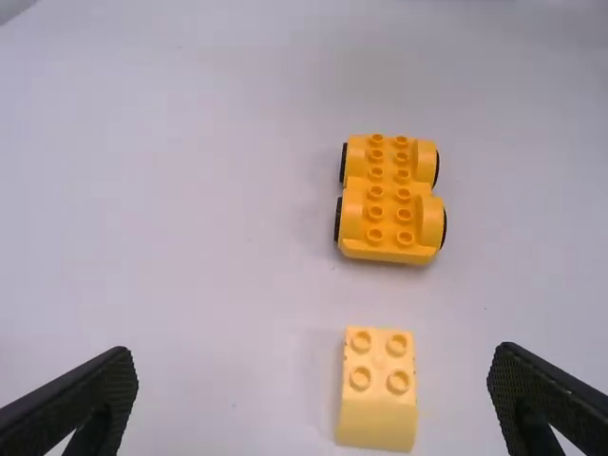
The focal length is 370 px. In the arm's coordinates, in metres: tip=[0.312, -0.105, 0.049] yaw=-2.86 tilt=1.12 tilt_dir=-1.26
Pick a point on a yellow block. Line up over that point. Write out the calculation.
Yellow block: at (378, 410)
Where the gripper would land: (326, 431)
Error right in the picture: about 0.022 m
Error up in the picture: about 0.003 m
Picture right, in the arm's axes = (cos(yaw), sin(yaw)) = (cos(-2.86), sin(-2.86)) = (-0.961, -0.278)
Picture up, in the arm's axes = (-sin(yaw), cos(yaw)) = (0.278, -0.961)
Move = error right * picture right + error up * picture up = 0.022 * (-0.961, -0.278) + 0.003 * (0.278, -0.961) = (-0.020, -0.009) m
Goal = tip + move = (0.312, -0.105) + (-0.020, -0.009) = (0.292, -0.114) m
Distance to move = sqrt((-0.020)^2 + (-0.009)^2) = 0.022 m
Already lined up (within 0.02 m)? 0.022 >= 0.02, so no
